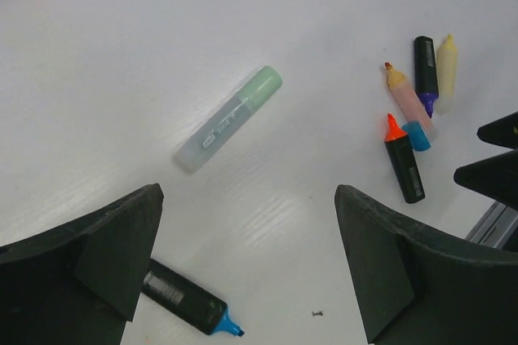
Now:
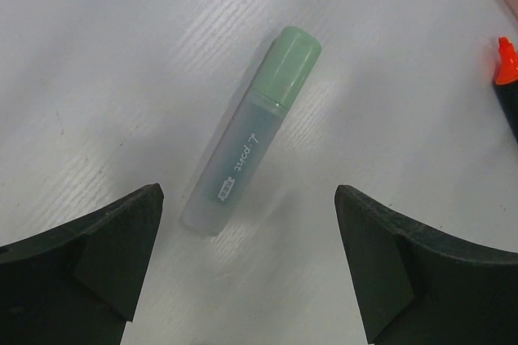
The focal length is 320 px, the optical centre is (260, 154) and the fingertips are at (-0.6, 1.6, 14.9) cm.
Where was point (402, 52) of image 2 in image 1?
[330, 104]
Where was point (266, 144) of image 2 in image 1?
[239, 124]
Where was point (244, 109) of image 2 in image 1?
[233, 100]
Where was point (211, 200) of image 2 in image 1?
[198, 144]
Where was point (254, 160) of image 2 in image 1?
[230, 130]
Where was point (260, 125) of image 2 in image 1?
[239, 111]
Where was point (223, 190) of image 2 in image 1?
[206, 141]
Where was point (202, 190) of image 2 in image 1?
[193, 139]
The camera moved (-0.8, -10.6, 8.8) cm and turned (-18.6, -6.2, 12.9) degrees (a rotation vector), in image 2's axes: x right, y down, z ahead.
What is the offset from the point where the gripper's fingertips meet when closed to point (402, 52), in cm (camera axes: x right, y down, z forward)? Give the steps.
Same point in image 1: (330, 104)
Lens distortion: small
Corrected for the turn = (330, 104) rotated by (18.6, 6.2, -12.9) degrees = (350, -37)
Parallax in y = -37 − 52 = -89 px
Pixels from centre = -37 − 154 = -191 px
Depth = (focal length × move down − pixels from centre × move ahead) / parallax = (320 × (-10.6) − (-191) × 8.8) / (-89) = (-3392 − (-1680.8)) / (-89) = -1711.2 / (-89) = 19.2 cm
Right of the camera = (x − centre x) × depth / focal length = (402 − 260) × 19.2 / 320 = 8.5 cm
Down from the camera = (y − centre y) × depth / focal length = (52 − 154) × 19.2 / 320 = -6.1 cm
From the fingertips = (right, down, depth) − fingertips = (8.5, -6.1, 19.2) − (-0.6, 1.6, 14.9) = (9.1, -7.7, 4.3) cm
Between the fingers? no
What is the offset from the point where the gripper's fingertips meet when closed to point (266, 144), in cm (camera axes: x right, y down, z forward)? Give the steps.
Same point in image 1: (239, 124)
Lens distortion: small
Corrected for the turn = (239, 124) rotated by (18.6, 6.2, -12.9) degrees = (254, 15)
Parallax in y = 15 − 144 = -129 px
Pixels from centre = 15 − 154 = -139 px
Depth = (focal length × move down − pixels from centre × move ahead) / parallax = (320 × (-10.6) − (-139) × 8.8) / (-129) = (-3392 − (-1223.2)) / (-129) = -2168.8 / (-129) = 16.8 cm
Right of the camera = (x − centre x) × depth / focal length = (266 − 260) × 16.8 / 320 = 0.3 cm
Down from the camera = (y − centre y) × depth / focal length = (144 − 154) × 16.8 / 320 = -0.5 cm
From the fingertips = (right, down, depth) − fingertips = (0.3, -0.5, 16.8) − (-0.6, 1.6, 14.9) = (0.9, -2.1, 1.9) cm
Between the fingers? no
